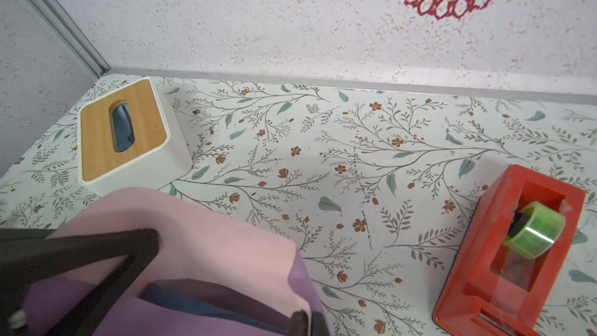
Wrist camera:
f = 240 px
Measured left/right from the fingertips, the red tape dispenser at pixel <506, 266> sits 6.2 in to the right.
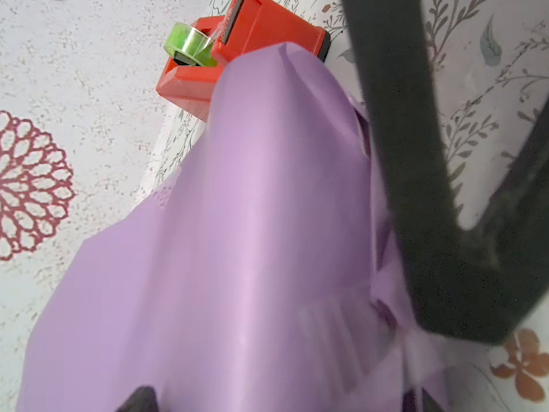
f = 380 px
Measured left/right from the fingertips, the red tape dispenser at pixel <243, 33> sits 1.1 in to the left.
